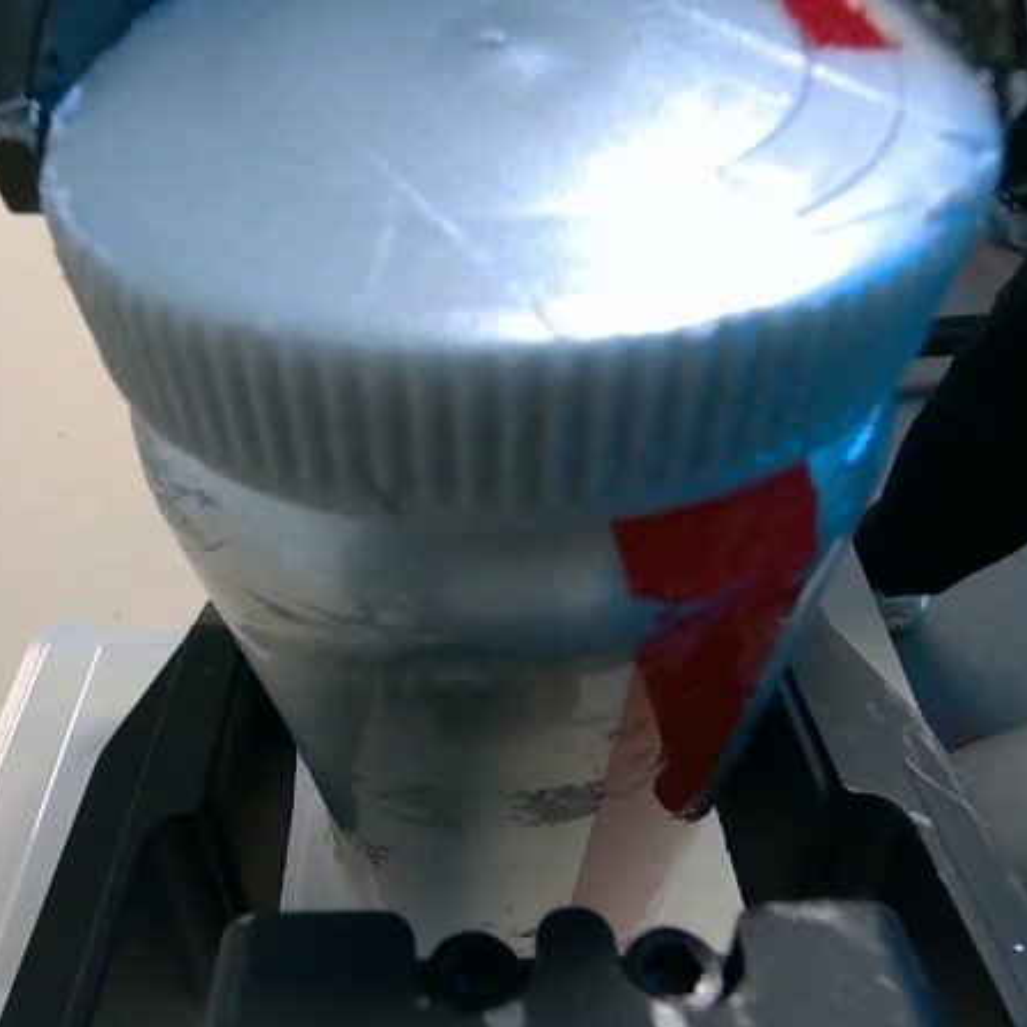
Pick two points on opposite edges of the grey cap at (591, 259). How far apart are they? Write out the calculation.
Real span ≈ 5.1 cm
Endpoints: (63, 259), (959, 259)
Span in the image = 959 - 63 = 896 px
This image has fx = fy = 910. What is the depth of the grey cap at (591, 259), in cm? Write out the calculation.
Distance from the camera = focal length · real span / span in the image = 910 · 5.1 / 896 = 5.2 cm
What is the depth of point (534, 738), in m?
0.072
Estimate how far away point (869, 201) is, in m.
0.048
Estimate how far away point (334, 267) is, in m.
0.049
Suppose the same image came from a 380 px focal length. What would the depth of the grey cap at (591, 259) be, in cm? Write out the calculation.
Distance from the camera = focal length · real span / span in the image = 380 · 5.1 / 896 = 2.2 cm
